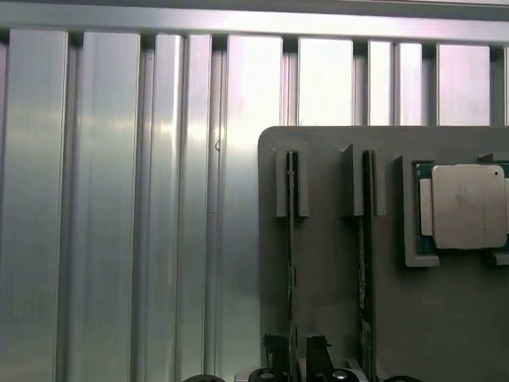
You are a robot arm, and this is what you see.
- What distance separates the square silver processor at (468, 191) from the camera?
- approx. 6.9 inches
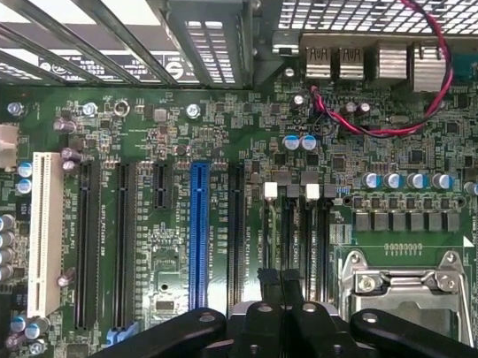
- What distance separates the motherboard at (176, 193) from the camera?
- approx. 7.7 inches
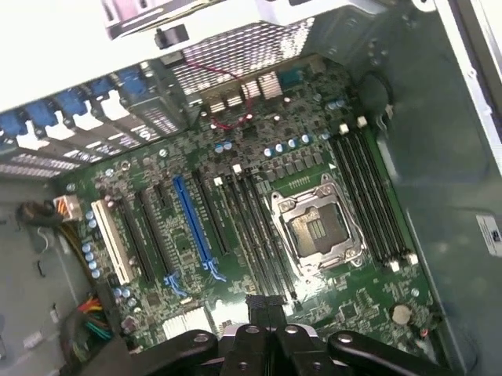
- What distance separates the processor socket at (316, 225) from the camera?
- approx. 12.6 inches
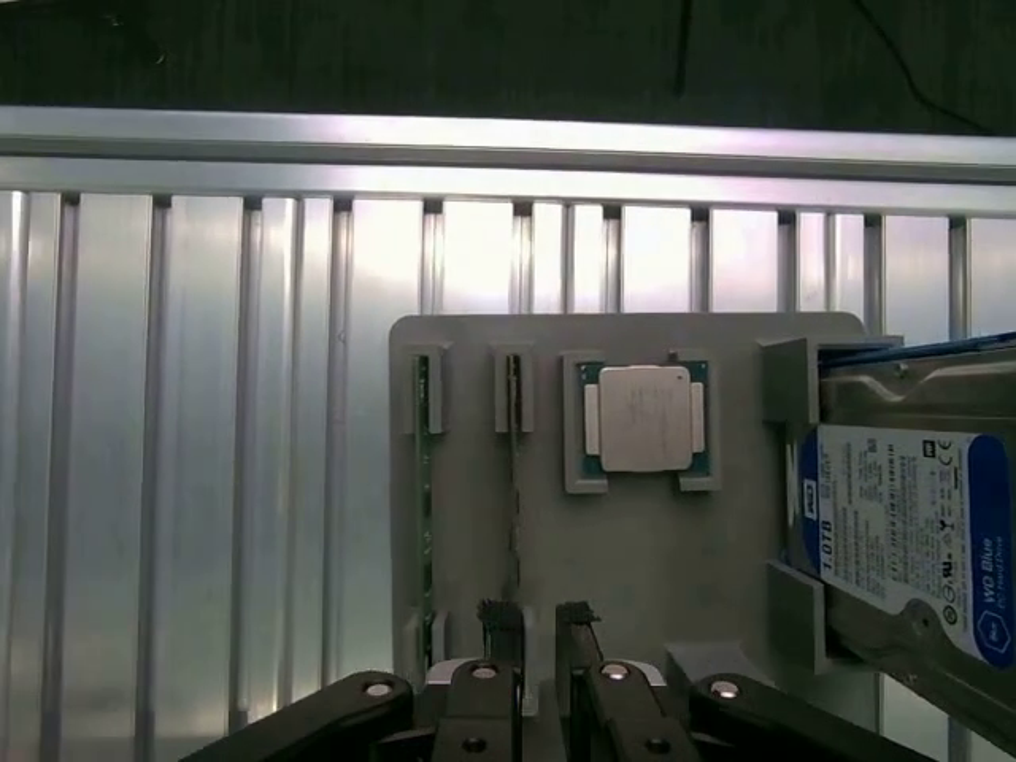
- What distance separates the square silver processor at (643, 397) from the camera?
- approx. 10.0 inches
